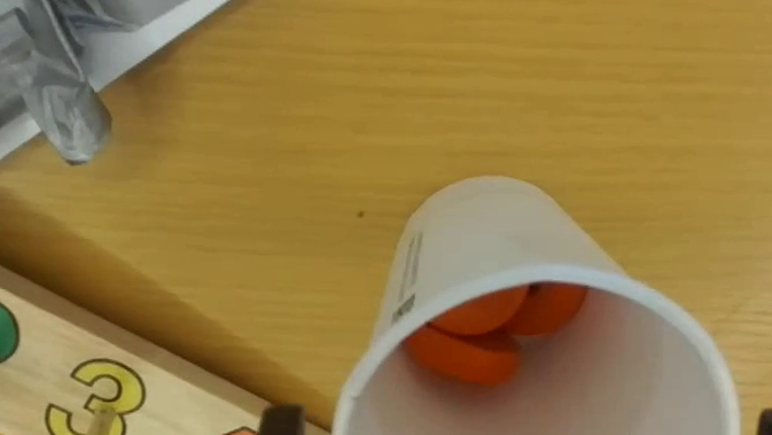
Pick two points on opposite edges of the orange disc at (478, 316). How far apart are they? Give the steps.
Physical span ≈ 2.6 cm
Opposite edges: (443, 330), (524, 299)
Span in pixels = √((524 − 443)² + (330 − 299)²) = 87 px
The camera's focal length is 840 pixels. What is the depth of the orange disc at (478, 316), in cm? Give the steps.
Distance from the camera = focal length × physical span / span in pixels = 840 × 2.6 / 87 = 25.1 cm
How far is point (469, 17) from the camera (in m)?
0.242
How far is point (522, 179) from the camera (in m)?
0.264
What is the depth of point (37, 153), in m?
0.263
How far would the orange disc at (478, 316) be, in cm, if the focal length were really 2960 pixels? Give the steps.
Distance from the camera = focal length × physical span / span in pixels = 2960 × 2.6 / 87 = 88.5 cm
